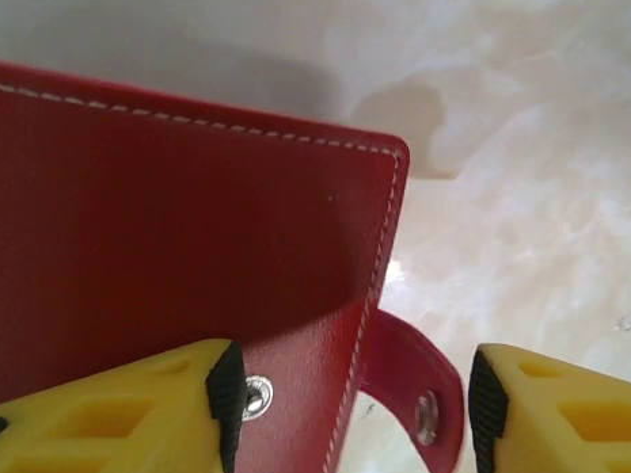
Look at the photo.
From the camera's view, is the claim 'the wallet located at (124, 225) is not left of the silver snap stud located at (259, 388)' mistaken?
yes
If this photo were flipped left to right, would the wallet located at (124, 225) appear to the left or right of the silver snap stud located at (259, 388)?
right
